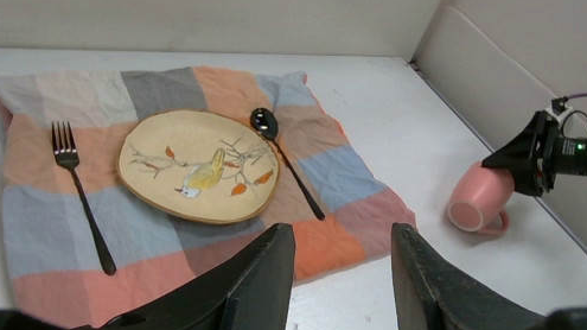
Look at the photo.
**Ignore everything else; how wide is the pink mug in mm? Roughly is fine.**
About 82 mm, judging by the image.

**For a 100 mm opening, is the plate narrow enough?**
nope

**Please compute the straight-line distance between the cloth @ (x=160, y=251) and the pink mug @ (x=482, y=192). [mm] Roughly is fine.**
About 445 mm apart.

